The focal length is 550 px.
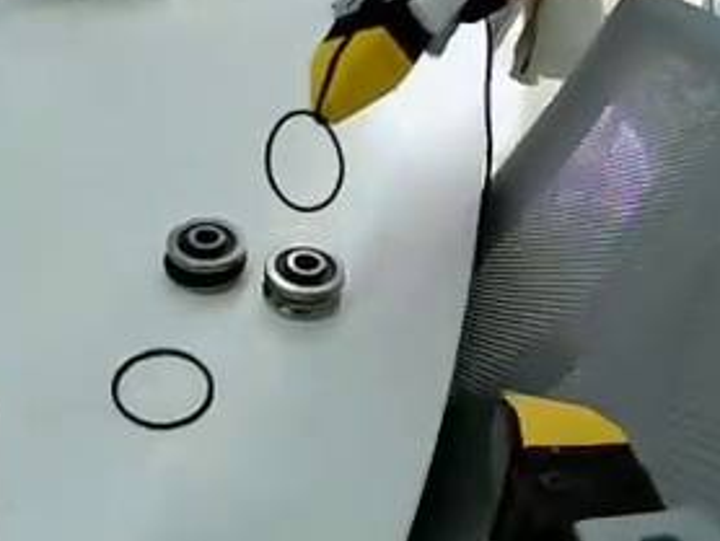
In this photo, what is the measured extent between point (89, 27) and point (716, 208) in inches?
28.35

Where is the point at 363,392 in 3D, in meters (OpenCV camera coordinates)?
(0.003, 0.056, 0.246)

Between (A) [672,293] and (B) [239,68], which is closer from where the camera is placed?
(A) [672,293]

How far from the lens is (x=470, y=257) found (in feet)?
1.102

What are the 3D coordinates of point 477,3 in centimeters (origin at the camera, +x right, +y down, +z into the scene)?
(7.9, -16.1, 30.9)

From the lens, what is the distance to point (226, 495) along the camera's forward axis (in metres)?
0.195

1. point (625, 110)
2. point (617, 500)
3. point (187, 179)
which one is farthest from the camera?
point (187, 179)

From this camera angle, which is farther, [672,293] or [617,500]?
[672,293]

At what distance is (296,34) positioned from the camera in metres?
0.652

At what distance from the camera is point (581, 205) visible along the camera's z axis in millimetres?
317

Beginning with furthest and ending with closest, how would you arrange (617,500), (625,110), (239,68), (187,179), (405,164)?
(239,68)
(405,164)
(187,179)
(625,110)
(617,500)

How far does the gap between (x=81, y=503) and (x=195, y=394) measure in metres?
0.071

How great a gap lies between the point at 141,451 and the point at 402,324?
14.2 cm

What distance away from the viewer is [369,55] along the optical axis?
23.7 cm

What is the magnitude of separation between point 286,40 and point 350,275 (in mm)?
442

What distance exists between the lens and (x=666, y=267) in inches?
8.95

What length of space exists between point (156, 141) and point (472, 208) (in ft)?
0.798

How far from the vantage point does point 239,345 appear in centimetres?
25.6

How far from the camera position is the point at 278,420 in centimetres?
22.7

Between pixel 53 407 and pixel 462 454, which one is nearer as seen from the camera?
pixel 53 407

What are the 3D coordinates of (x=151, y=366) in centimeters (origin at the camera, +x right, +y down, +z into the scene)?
(-9.2, 4.6, 23.5)

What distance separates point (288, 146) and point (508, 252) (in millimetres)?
186

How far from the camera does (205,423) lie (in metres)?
0.219
